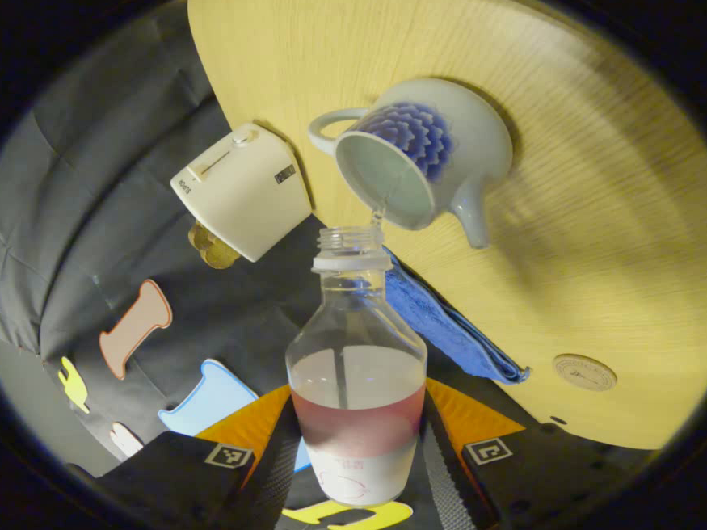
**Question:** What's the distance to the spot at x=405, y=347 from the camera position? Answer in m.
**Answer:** about 0.100 m

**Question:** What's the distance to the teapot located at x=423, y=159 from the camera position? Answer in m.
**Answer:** about 0.087 m

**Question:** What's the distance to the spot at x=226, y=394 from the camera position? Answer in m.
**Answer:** about 0.439 m

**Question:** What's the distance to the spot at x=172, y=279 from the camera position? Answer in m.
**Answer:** about 0.507 m

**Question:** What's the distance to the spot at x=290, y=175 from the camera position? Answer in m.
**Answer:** about 0.349 m

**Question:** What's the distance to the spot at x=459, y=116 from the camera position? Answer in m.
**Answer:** about 0.086 m

